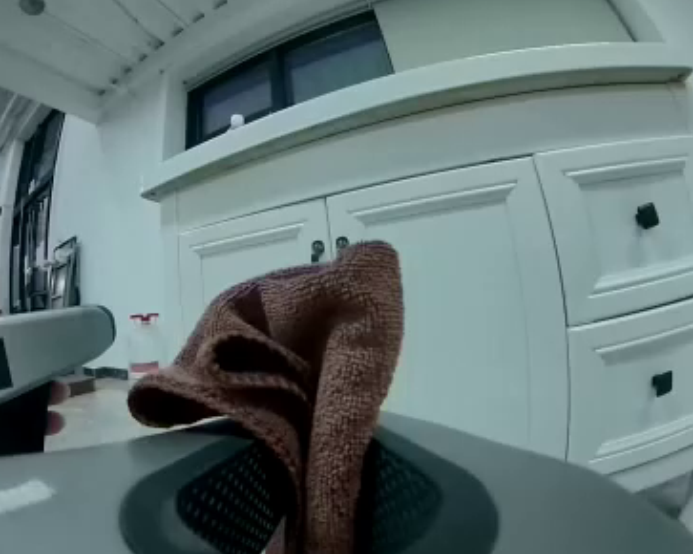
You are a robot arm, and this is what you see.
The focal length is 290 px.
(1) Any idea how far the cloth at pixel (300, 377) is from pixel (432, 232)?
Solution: 32.9 cm.
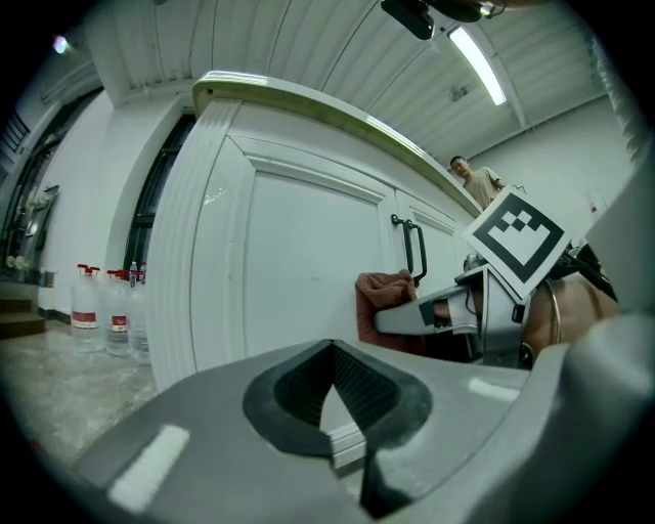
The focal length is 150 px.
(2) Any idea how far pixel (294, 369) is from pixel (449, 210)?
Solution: 54.2 cm.
